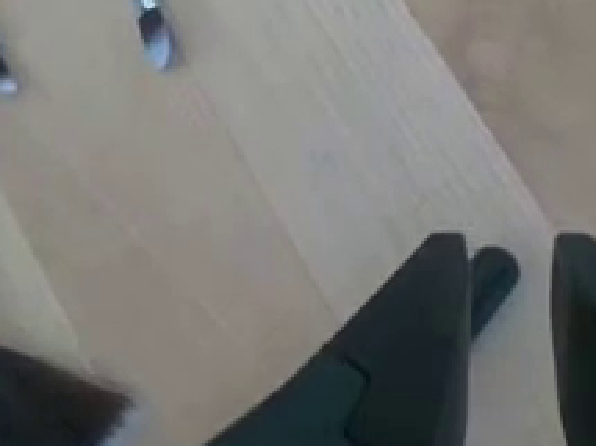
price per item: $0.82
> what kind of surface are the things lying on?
they're on a light wooden surface.
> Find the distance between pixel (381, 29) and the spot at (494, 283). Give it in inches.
2.3 in
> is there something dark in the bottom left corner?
yes, there's something dark in the bottom left corner.
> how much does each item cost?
$0.82 each
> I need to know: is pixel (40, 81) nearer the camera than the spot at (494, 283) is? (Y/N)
N
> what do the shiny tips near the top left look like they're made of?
shiny metal, by the look of it
